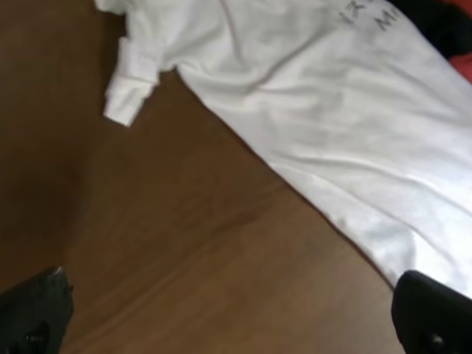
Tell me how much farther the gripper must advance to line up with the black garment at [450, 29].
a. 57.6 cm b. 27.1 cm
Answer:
b
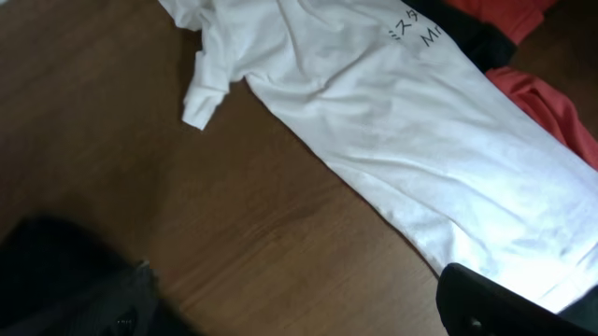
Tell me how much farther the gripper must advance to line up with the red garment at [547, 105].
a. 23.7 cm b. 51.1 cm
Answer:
a
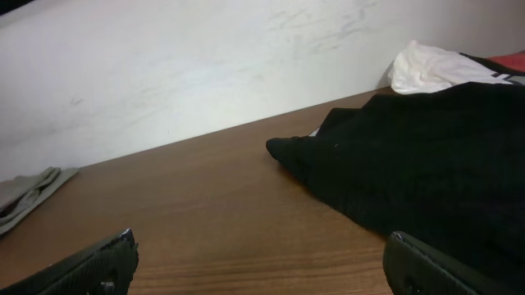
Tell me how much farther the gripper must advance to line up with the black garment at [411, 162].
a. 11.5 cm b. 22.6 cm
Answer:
b
